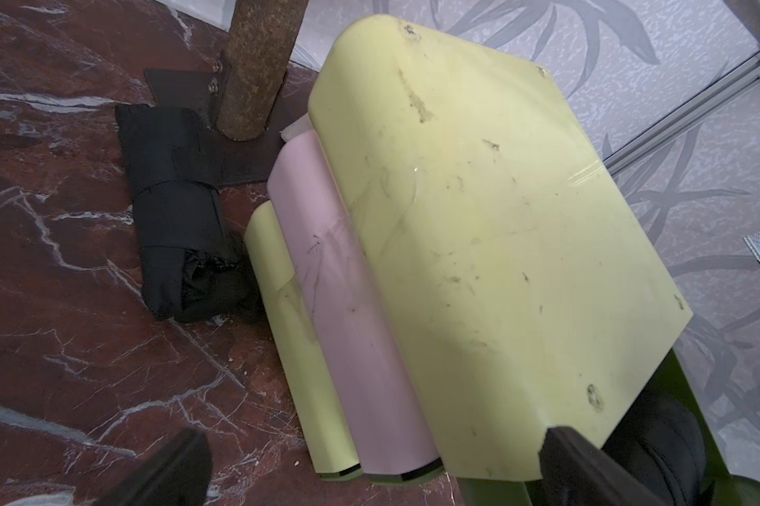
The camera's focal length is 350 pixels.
In the direction the gripper is pointing, how far off is the brown post at [260, 19] (inches)?
Answer: approximately 10 inches
Quick check: fingertips to the yellow box at [470, 208], along the approach axis, how far (inches)?
Answer: approximately 3 inches
Tell me if the yellow box at [470, 208] is further right than the fingers.
Answer: yes
